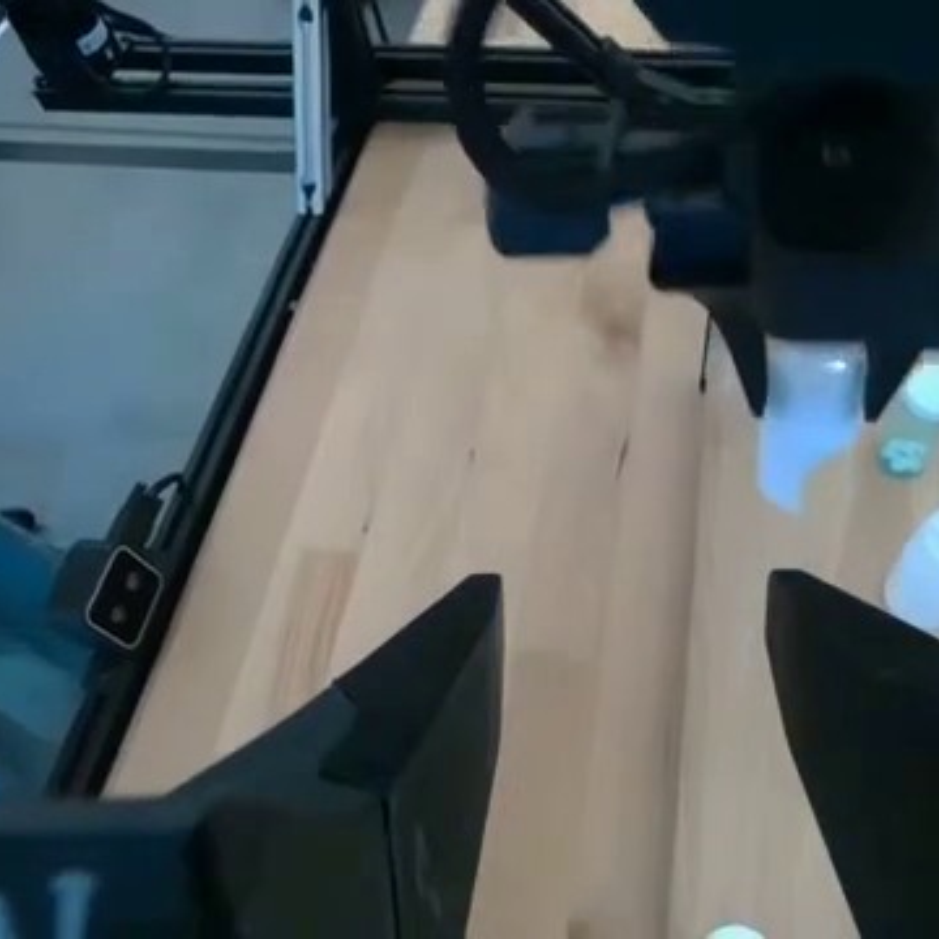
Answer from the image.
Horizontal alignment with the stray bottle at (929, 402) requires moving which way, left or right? right
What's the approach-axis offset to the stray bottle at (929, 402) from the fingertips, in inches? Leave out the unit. 10.5
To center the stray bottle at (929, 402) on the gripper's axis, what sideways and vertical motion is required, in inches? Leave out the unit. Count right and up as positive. (5.9, -2.0)
